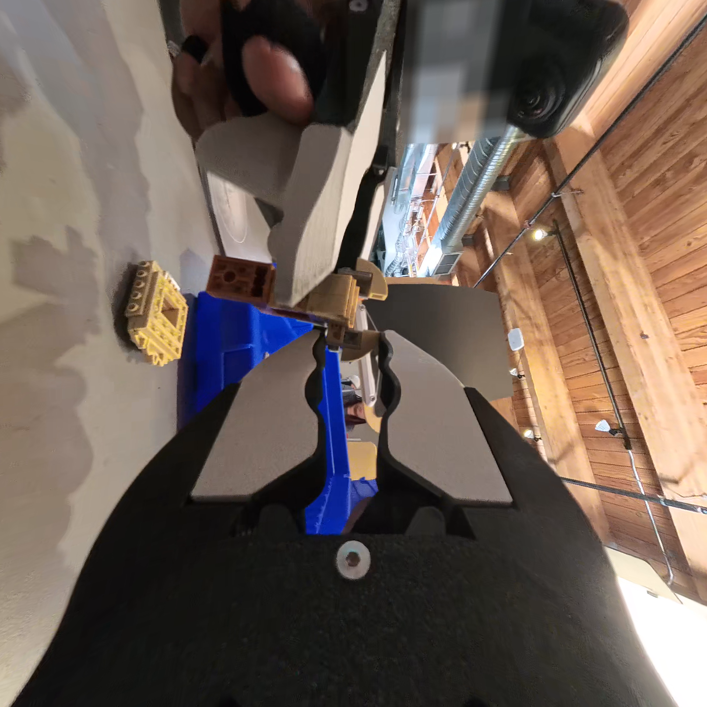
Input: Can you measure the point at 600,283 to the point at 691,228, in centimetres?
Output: It's about 57.6 cm.
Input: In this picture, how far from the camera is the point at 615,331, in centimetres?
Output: About 233.2 cm from the camera.
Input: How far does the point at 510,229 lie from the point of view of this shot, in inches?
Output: I'd estimate 153.3 in.
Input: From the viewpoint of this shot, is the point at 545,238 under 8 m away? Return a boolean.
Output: True
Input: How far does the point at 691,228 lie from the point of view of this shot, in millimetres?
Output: Maybe 2071 mm.
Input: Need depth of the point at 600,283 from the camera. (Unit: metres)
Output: Somewhere near 2.418 m.
